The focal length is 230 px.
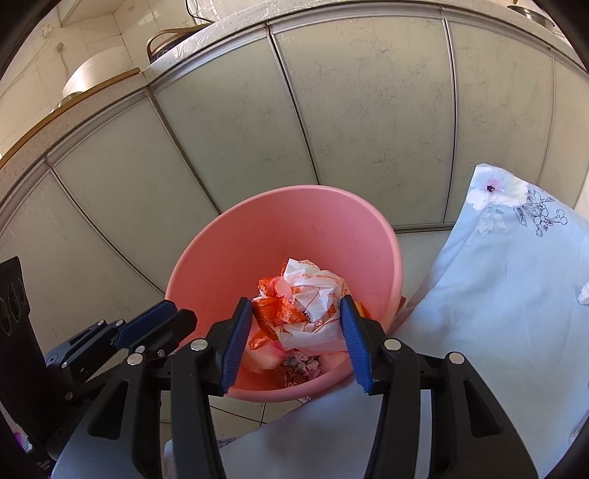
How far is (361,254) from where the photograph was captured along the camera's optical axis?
247 millimetres

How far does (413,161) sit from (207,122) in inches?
22.58

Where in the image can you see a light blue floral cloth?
(507, 276)

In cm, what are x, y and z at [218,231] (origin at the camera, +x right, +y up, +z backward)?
(-9.4, 1.3, -26.5)

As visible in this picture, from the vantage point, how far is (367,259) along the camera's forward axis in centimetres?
23.7

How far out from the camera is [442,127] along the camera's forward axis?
1.398 ft

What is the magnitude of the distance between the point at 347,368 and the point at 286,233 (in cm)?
20.9

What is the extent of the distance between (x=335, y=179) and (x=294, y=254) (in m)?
0.376

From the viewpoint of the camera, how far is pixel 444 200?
589mm

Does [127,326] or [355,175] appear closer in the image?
[127,326]

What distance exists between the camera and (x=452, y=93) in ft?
1.141

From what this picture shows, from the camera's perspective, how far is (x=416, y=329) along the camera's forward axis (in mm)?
126

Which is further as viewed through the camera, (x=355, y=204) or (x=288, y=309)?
(x=355, y=204)

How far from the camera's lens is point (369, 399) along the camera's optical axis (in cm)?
10.6

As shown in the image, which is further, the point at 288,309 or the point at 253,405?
the point at 253,405

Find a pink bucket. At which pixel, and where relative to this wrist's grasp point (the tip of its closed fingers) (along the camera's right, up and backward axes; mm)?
(313, 220), offset (22, 64, -153)

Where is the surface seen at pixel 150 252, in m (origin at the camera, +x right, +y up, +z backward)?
(-0.376, -0.025, -0.501)

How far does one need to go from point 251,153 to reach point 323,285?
1.867ft

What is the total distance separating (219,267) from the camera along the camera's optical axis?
26.9 centimetres
